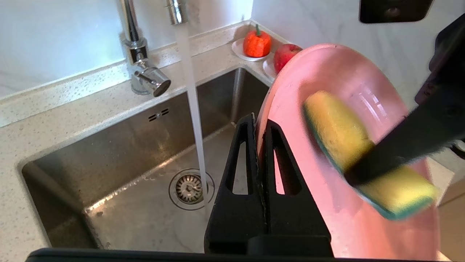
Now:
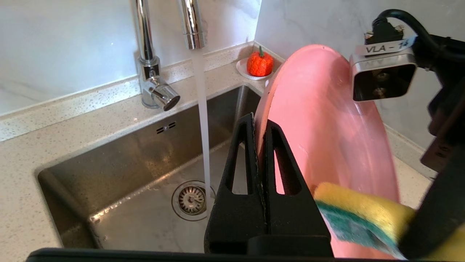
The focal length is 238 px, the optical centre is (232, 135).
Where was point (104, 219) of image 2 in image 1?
[100, 211]
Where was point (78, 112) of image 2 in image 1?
[63, 101]
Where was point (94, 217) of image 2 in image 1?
[89, 209]
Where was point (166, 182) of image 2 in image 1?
[162, 171]
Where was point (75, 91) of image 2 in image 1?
[58, 78]
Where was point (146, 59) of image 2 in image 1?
[132, 40]
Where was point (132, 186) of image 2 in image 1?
[127, 176]
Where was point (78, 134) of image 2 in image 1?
[64, 124]
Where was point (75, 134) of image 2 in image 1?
[60, 124]
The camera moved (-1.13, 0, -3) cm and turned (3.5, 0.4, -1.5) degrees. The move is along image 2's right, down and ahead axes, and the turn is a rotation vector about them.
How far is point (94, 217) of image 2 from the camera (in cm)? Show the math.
Same point in image 1: (89, 209)
Lens distortion: small
With the camera's turn undone = (89, 209) rotated by (-3.5, -0.4, 1.5) degrees = (82, 222)
Disparity in x = 82 − 94 = -12 px
Pixels from centre = 82 − 232 = -150 px
Depth = (focal length × move right − pixels from centre × move ahead) / disparity = (238 × (-1.13) − (-150) × (-3)) / (-12) = (-268.94 − 450) / (-12) = -718.94 / (-12) = 59.9 cm
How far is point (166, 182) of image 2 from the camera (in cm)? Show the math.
Same point in image 1: (162, 171)
Lens distortion: small
With the camera's turn undone = (162, 171) rotated by (-3.5, -0.4, 1.5) degrees = (158, 184)
Disparity in x = 158 − 166 = -8 px, too small to triangulate
Depth ≈ 69.5 cm
